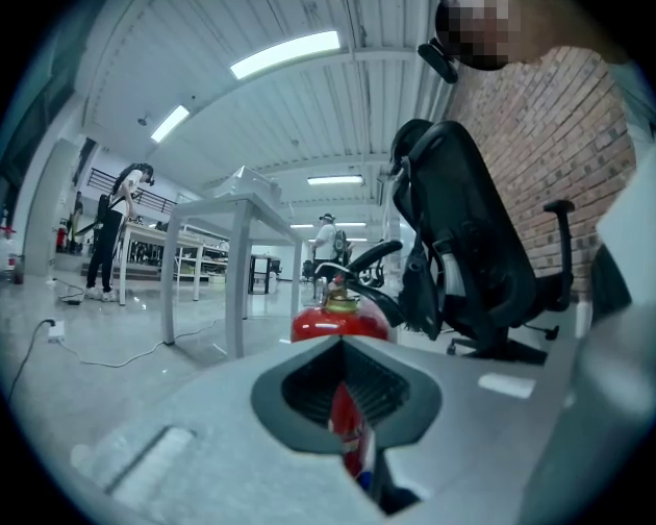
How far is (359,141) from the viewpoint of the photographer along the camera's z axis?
2.343 meters

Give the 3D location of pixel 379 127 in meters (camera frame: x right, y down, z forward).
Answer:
(0.812, -2.184, 1.978)

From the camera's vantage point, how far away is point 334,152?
8.870 ft

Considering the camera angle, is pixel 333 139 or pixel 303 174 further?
pixel 303 174

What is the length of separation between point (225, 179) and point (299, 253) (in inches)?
160.08

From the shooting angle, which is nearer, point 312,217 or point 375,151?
point 375,151

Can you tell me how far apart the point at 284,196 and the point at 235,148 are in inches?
83.51

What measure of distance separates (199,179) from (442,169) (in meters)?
5.504

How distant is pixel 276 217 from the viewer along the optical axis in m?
0.787

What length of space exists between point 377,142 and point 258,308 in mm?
3226

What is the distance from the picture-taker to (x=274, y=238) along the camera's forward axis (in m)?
1.191

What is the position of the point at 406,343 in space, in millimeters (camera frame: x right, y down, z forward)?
(521, 545, 914)

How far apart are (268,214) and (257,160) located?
130.18 inches

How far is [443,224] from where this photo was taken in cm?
46.5

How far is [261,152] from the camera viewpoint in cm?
272.1

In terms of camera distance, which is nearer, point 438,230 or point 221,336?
point 438,230

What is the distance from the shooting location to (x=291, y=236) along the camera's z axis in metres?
1.076

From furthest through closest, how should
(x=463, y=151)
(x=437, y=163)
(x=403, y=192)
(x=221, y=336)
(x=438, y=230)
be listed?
1. (x=221, y=336)
2. (x=403, y=192)
3. (x=438, y=230)
4. (x=437, y=163)
5. (x=463, y=151)

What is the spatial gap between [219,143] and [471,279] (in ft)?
13.306

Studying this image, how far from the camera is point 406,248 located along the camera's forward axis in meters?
1.414

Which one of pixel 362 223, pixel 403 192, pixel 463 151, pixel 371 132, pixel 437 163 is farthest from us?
pixel 362 223

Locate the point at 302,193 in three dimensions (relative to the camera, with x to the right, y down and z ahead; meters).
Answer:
(-0.753, -2.019, 4.317)

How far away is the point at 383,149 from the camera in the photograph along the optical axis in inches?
96.23
